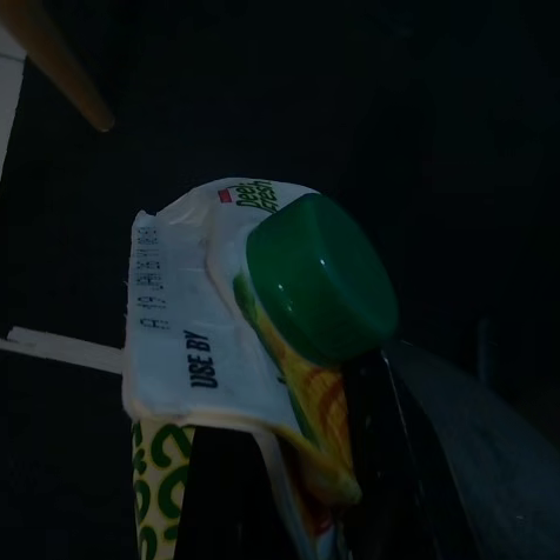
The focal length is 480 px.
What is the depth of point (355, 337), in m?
0.08
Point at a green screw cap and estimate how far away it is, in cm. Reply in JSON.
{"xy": [319, 277], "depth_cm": 7.2}
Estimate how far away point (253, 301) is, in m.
0.08
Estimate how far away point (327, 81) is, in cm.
56.3
